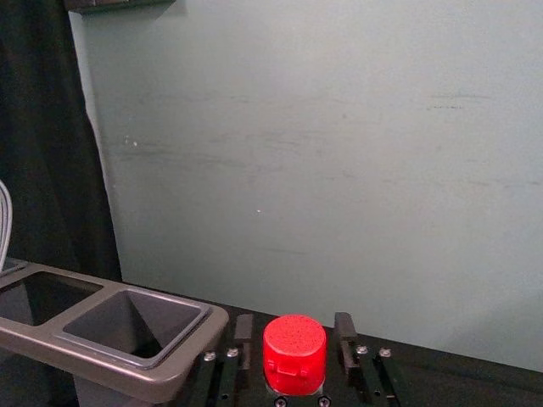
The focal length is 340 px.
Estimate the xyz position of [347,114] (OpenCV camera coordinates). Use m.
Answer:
(0.143, -0.167, 0.624)

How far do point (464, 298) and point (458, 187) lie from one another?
8.94 inches

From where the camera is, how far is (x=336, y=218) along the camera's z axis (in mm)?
692

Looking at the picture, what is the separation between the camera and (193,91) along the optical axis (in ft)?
2.350

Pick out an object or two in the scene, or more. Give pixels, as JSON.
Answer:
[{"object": "cap", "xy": [294, 354]}]

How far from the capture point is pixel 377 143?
62.1 cm

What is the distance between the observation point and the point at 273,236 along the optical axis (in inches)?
29.72

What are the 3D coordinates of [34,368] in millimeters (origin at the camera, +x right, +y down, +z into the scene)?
(-187, 130, 261)

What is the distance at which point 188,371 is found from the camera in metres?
0.149

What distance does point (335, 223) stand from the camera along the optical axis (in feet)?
2.283

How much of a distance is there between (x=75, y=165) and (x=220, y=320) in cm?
77.1

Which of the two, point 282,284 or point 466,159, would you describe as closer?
point 466,159

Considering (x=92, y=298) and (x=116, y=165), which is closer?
(x=92, y=298)

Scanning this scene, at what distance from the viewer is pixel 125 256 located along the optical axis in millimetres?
927

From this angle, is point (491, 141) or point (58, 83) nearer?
point (491, 141)

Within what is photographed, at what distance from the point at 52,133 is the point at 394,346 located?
805 mm

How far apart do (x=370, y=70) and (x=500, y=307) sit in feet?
1.670

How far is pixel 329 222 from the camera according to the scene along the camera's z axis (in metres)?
0.700
